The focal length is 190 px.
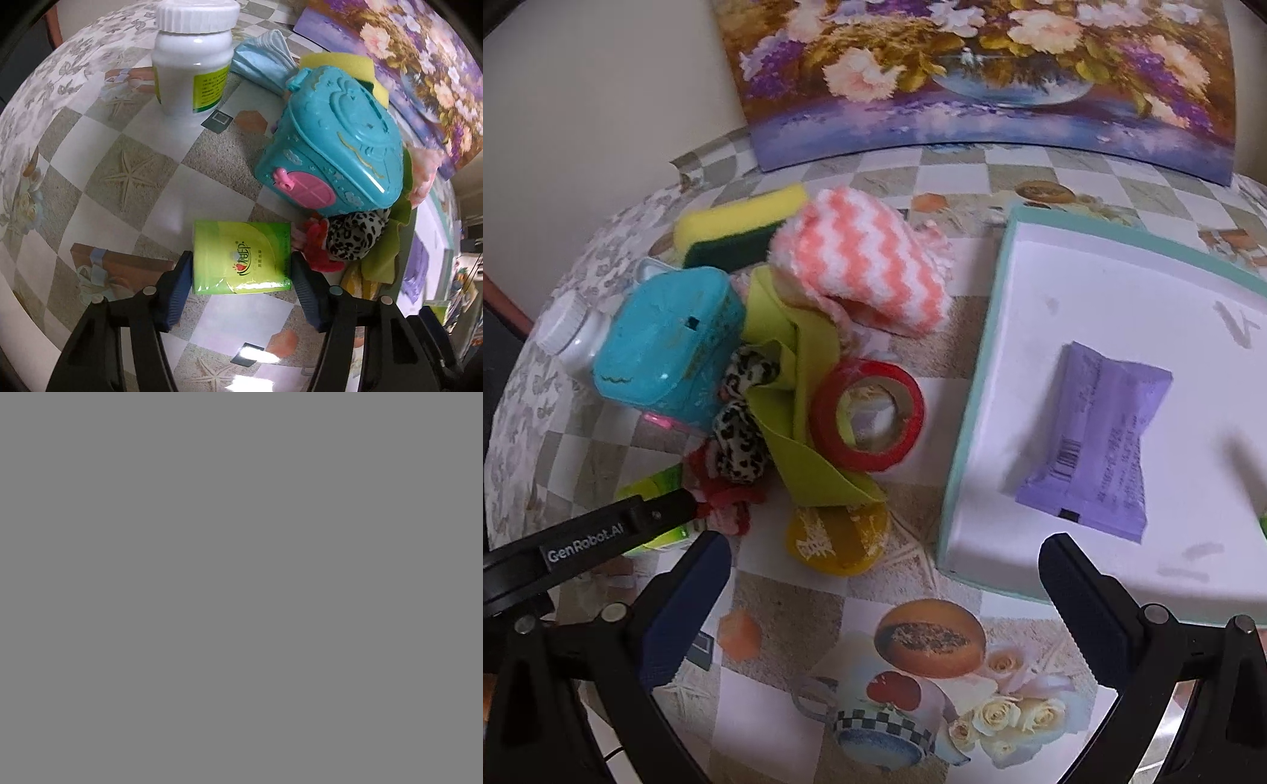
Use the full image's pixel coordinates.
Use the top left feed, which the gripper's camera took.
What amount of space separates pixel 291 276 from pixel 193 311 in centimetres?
7.4

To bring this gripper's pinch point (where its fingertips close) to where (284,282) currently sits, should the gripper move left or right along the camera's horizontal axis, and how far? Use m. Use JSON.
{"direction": "right", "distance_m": 0.028}

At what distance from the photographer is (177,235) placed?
0.124 meters

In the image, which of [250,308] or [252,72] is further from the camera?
[252,72]

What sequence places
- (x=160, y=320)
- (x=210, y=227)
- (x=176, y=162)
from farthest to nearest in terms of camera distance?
(x=176, y=162) > (x=210, y=227) > (x=160, y=320)

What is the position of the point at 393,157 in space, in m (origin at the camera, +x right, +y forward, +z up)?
(0.082, 0.072, 0.027)

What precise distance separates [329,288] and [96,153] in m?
0.193

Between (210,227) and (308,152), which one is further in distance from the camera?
(210,227)

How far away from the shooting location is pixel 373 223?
10.3cm

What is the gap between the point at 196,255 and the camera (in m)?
0.102

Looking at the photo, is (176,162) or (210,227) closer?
(210,227)

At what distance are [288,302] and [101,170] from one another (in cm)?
18.7

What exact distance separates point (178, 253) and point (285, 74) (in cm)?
18.3

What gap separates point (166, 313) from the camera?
0.064 meters

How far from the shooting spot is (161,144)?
5.29 inches

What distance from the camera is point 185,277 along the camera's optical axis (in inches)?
3.70

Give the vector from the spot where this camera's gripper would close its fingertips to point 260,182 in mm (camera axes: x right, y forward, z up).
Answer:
(16, 16, 54)

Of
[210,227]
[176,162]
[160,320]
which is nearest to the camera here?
[160,320]

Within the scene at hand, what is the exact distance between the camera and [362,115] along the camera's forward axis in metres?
0.069

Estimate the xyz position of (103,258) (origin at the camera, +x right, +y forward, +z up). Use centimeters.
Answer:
(-10.2, 10.7, -3.8)

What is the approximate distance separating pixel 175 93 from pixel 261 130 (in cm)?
8.3

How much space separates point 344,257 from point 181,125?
0.166m

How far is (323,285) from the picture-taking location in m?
0.080

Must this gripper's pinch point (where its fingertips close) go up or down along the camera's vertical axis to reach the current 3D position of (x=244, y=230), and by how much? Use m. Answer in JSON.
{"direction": "up", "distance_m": 0.021}

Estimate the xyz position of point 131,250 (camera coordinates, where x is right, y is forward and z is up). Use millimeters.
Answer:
(-79, 114, -31)

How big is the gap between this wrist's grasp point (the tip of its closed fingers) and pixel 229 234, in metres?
0.029

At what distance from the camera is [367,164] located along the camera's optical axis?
0.216ft
